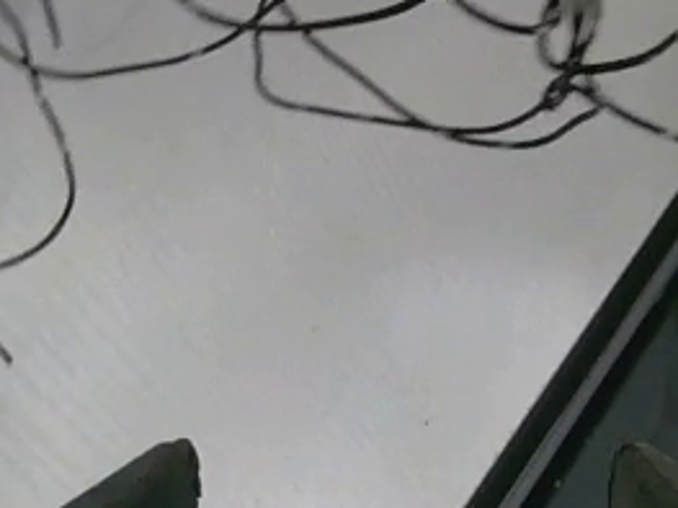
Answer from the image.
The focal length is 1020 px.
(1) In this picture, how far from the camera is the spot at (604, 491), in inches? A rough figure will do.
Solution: 17 inches.
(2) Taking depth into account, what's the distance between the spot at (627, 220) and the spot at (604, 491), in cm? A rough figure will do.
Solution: 12 centimeters.
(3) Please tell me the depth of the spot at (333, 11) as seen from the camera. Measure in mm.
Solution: 316 millimeters.
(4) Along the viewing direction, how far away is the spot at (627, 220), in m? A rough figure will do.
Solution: 0.43 meters.
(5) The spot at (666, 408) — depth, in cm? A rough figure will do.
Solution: 46 centimeters.
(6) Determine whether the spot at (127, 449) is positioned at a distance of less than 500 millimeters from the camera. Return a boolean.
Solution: True
